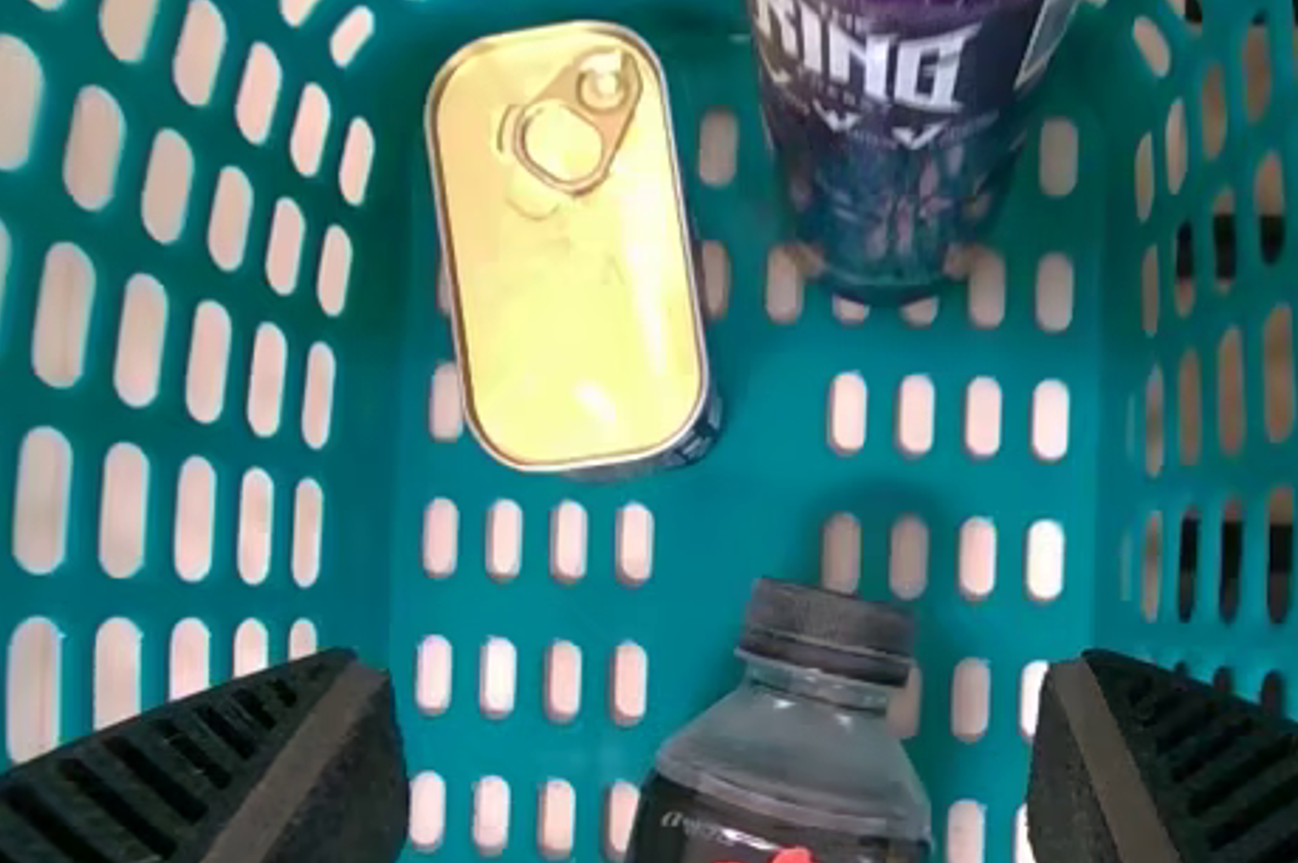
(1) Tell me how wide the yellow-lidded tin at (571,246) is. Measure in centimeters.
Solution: 5.6 cm
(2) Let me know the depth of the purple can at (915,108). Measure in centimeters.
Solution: 17.5 cm
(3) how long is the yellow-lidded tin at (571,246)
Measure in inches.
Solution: 4.0 in
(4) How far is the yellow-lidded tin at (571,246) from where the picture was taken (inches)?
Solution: 9.7 in
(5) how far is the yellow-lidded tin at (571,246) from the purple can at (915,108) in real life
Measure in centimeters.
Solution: 10.1 cm
